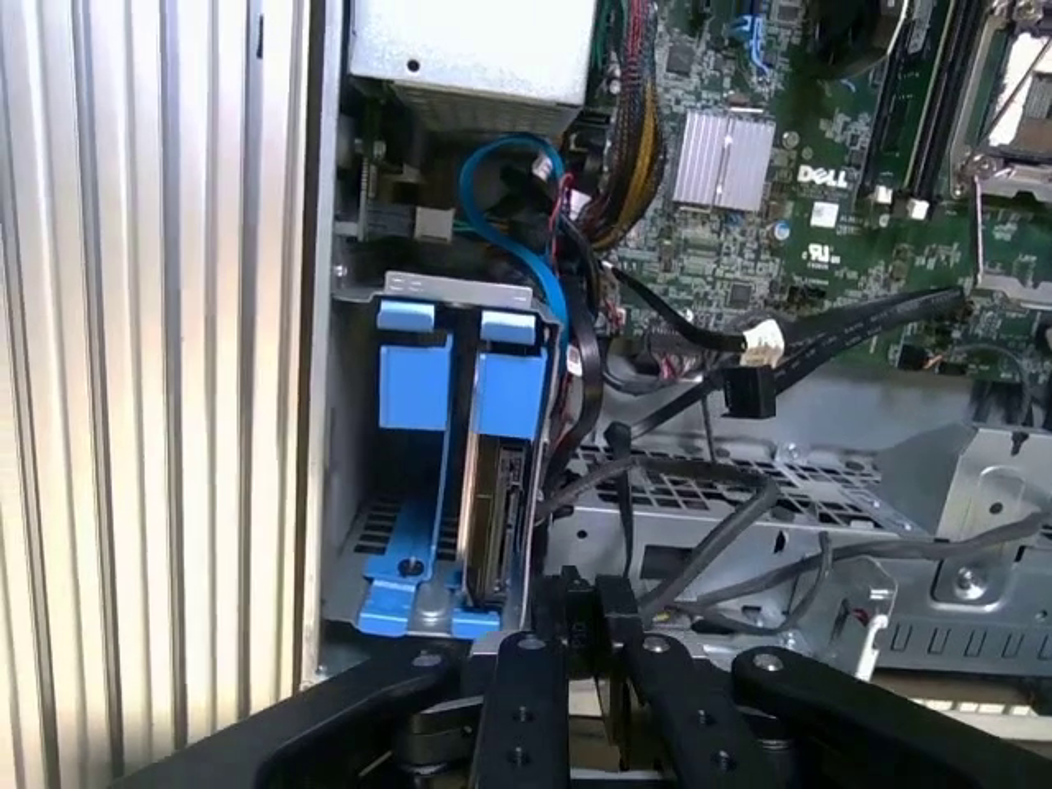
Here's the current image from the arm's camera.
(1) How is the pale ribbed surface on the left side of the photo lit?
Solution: Brightly lit
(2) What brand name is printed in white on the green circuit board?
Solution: The green circuit board is marked with the name DELL.
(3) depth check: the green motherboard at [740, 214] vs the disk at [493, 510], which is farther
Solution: the green motherboard
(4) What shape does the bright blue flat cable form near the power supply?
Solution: A curved loop
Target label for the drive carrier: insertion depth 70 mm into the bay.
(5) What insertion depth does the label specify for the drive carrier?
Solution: The label specifies an insertion depth of 70 mm.
